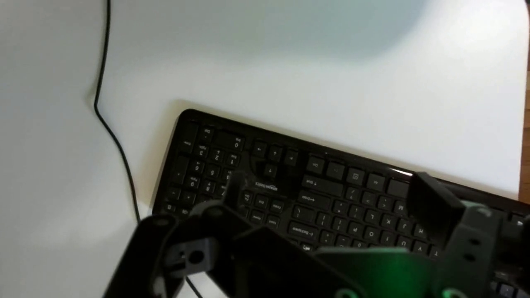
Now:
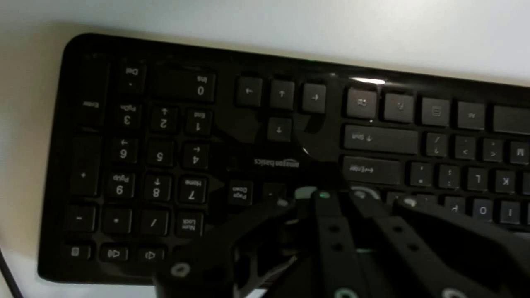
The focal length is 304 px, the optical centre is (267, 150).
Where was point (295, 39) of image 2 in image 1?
[289, 124]
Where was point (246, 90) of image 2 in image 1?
[258, 148]
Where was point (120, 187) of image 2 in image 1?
[192, 182]
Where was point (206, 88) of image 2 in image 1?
[239, 144]
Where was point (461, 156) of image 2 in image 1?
[365, 203]
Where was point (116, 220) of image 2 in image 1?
[188, 197]
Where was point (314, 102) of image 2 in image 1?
[290, 160]
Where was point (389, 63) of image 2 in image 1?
[339, 144]
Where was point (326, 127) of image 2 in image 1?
[294, 173]
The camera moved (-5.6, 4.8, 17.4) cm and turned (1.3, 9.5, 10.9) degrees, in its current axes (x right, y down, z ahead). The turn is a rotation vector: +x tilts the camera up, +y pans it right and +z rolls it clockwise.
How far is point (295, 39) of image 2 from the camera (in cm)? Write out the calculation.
Same point in image 1: (289, 124)
Lens distortion: small
With the camera's turn undone = (289, 124) rotated by (-1.3, -9.5, -10.9) degrees = (234, 132)
Disparity in y = 132 - 39 = 93 px
Pixels from centre = 132 - 150 = -18 px
Depth = (focal length * move down - pixels from centre * move ahead) / disparity = (304 * 4.8 - (-18) * 17.4) / 93 = (1459.2 - (-313.2)) / 93 = 1772.4 / 93 = 19.1 cm
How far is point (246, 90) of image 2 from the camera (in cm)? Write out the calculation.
Same point in image 1: (258, 148)
Lens distortion: small
With the camera's turn undone = (258, 148) rotated by (-1.3, -9.5, -10.9) degrees = (208, 162)
Disparity in y = 162 - 90 = 72 px
Pixels from centre = 162 - 150 = 12 px
Depth = (focal length * move down - pixels from centre * move ahead) / disparity = (304 * 4.8 - 12 * 17.4) / 72 = (1459.2 - 208.8) / 72 = 1250.4 / 72 = 17.4 cm
